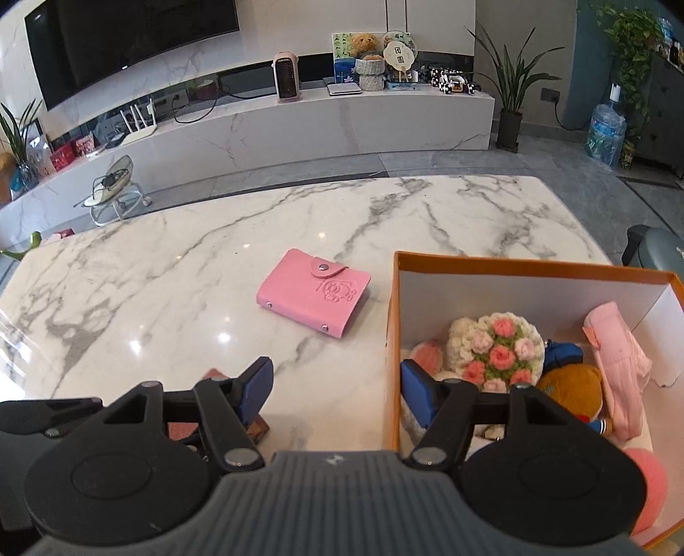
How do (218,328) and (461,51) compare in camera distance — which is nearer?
(218,328)

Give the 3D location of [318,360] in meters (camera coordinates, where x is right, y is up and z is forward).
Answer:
(-0.017, -0.068, 0.299)

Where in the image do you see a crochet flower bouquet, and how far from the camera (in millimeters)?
(498,349), 195 millimeters

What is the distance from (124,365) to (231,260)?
0.19m

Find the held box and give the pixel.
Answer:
(259, 430)

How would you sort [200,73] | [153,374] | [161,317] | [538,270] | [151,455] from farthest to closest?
[200,73]
[161,317]
[153,374]
[538,270]
[151,455]

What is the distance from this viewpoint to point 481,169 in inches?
53.88

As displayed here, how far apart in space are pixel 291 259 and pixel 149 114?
5.290ft

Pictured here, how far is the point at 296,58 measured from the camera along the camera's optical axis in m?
1.16

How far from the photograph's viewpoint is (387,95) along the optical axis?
127.0 cm

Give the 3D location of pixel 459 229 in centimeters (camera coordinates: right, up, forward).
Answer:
(16.7, 8.0, 41.4)

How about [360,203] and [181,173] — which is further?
[181,173]

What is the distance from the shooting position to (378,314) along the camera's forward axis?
1.082 ft

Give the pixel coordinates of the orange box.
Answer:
(391, 342)

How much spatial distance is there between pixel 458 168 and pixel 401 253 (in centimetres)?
137.5

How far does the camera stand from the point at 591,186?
128.8 cm

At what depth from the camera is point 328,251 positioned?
40.1cm

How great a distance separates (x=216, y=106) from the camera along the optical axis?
137.0cm

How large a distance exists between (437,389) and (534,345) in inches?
6.02

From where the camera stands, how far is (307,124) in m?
1.34
